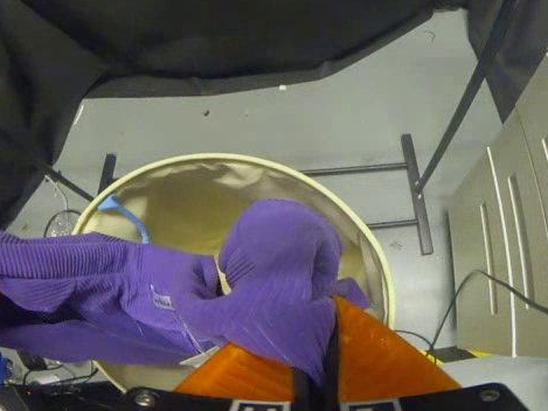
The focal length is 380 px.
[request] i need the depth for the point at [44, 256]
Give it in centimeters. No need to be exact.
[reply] About 20 centimeters
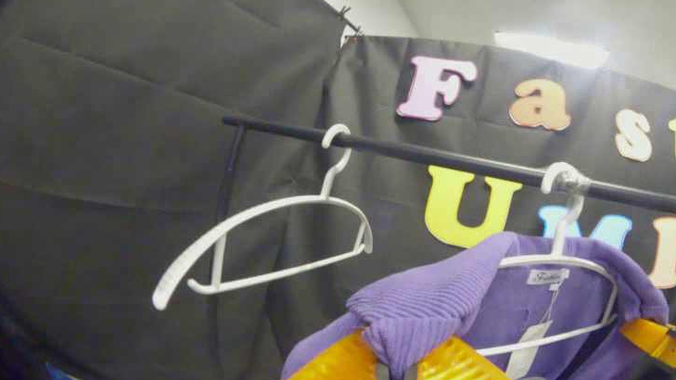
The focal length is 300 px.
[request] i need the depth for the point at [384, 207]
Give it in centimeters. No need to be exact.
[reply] About 104 centimeters
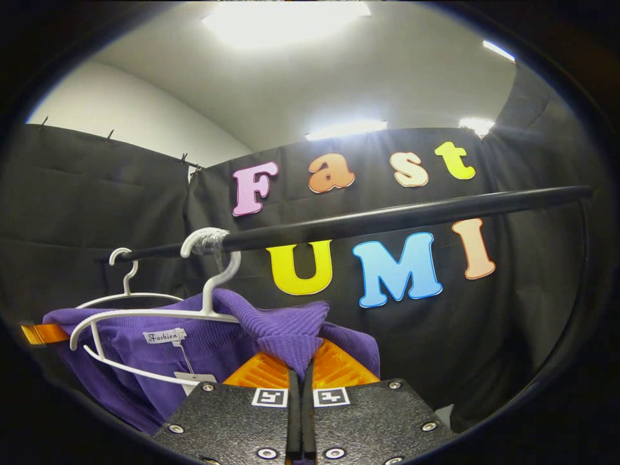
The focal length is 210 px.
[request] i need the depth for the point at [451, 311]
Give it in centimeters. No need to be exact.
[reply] About 69 centimeters
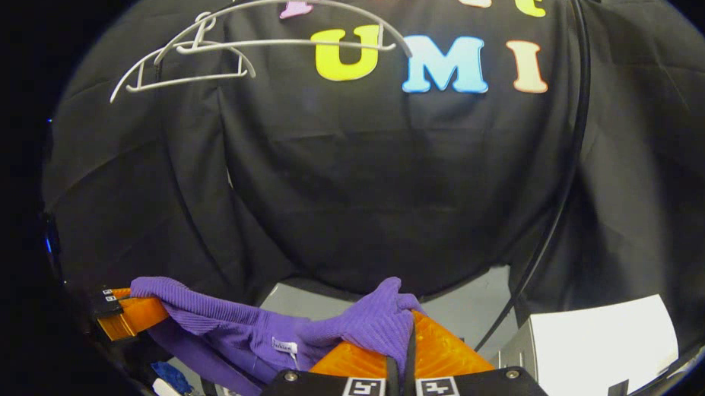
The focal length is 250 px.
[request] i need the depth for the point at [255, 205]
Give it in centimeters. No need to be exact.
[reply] About 122 centimeters
